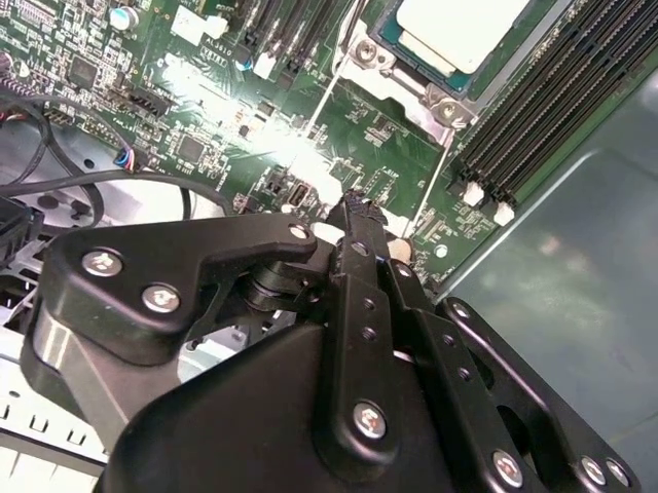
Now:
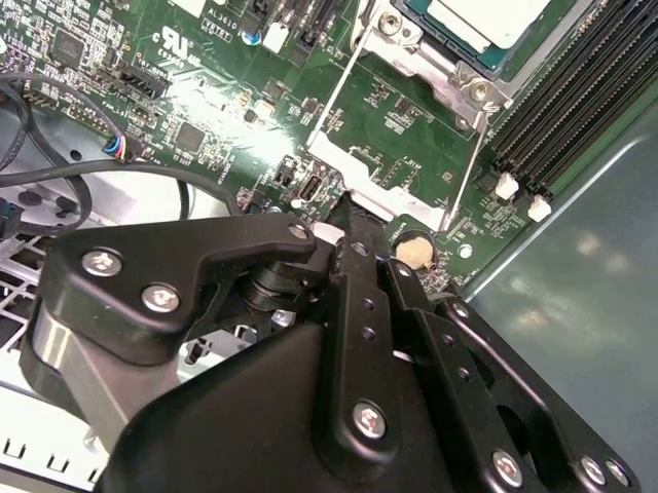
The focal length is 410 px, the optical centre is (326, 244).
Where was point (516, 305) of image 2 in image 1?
[488, 300]
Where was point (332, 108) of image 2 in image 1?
[317, 123]
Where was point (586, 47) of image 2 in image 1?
[542, 71]
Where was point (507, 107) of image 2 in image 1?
[473, 123]
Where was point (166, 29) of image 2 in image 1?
[169, 55]
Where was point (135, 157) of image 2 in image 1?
[142, 167]
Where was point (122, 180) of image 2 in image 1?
[131, 186]
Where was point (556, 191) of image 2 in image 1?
[521, 198]
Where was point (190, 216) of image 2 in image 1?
[192, 218]
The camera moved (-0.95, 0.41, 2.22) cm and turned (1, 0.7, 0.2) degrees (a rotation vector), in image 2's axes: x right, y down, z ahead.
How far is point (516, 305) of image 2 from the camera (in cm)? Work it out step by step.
In image 1: (488, 300)
Lens distortion: small
Corrected for the turn = (488, 300) rotated by (-1, -0.7, -0.2) degrees = (483, 306)
Disparity in x = 483 - 516 = -33 px
Pixels from centre = 483 - 326 = 157 px
Depth = (focal length * move right - pixels from centre * move ahead) / disparity = (410 * (-0.95) - 157 * 2.22) / (-33) = (-389.5 - 348.54) / (-33) = -738.04 / (-33) = 22.4 cm
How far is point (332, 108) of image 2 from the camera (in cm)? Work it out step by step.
In image 1: (317, 123)
Lens distortion: small
Corrected for the turn = (317, 123) rotated by (-1, -0.7, -0.2) degrees = (312, 131)
Disparity in y = 131 - 108 = 23 px
Pixels from centre = 131 - 244 = -113 px
Depth = (focal length * move down - pixels from centre * move ahead) / disparity = (410 * 0.41 - (-113) * 2.22) / 23 = (168.1 - (-250.86)) / 23 = 418.96 / 23 = 18.2 cm
